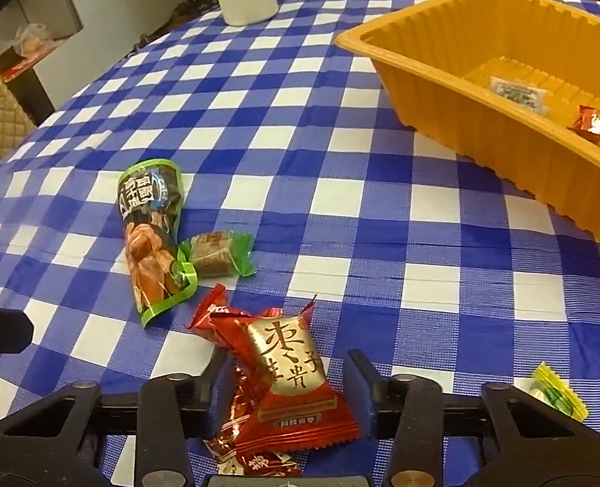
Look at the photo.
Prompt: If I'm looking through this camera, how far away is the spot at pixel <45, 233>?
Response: 0.265 m

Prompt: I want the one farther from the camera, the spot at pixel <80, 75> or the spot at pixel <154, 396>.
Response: the spot at pixel <80, 75>

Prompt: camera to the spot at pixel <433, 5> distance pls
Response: 0.274 m

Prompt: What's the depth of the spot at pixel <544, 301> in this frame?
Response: 0.181 m

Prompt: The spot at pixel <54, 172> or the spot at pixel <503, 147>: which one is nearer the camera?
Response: the spot at pixel <503, 147>

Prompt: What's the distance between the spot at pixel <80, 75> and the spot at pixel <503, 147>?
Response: 2.288 m

